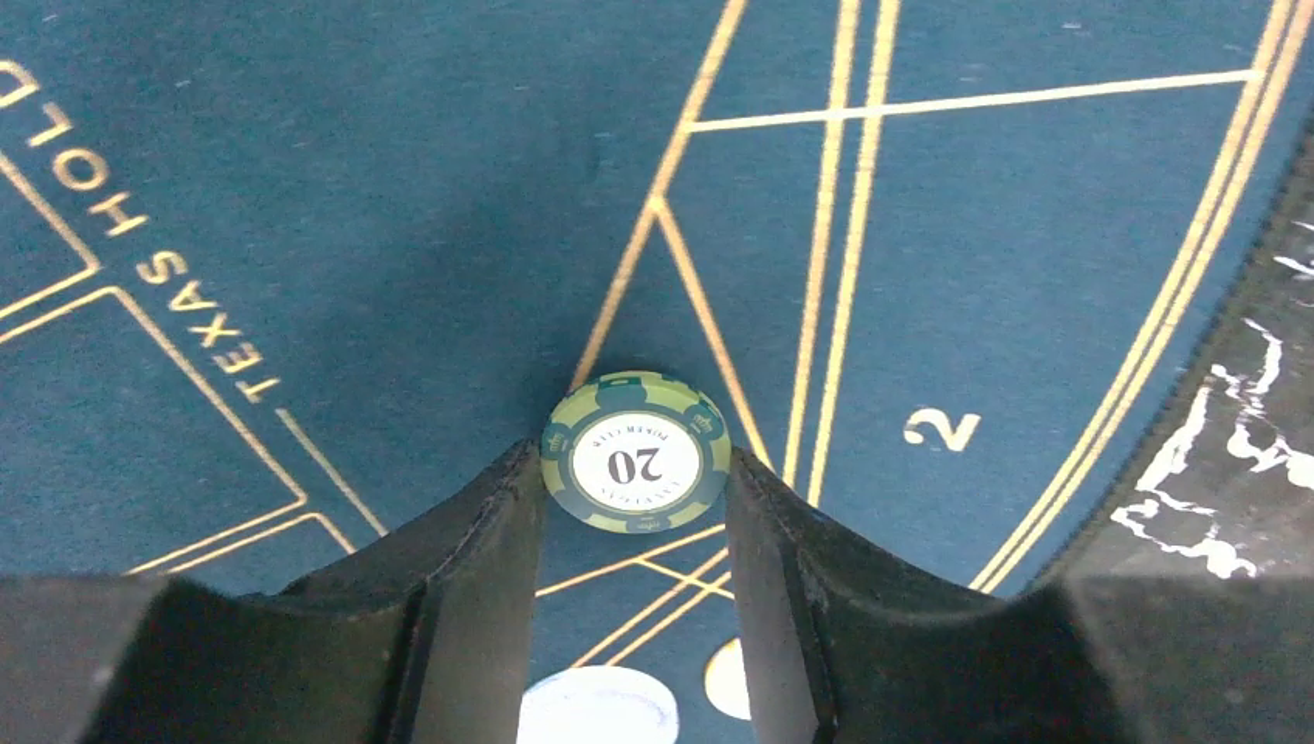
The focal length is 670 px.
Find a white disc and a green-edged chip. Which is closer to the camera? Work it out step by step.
White disc: at (595, 704), depth ≈ 20.1 cm
Green-edged chip: at (636, 437), depth ≈ 13.5 cm
Comparison: 13.5 < 20.1
Answer: green-edged chip
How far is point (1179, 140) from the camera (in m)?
0.132
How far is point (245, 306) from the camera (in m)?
0.131
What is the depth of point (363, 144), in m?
0.119
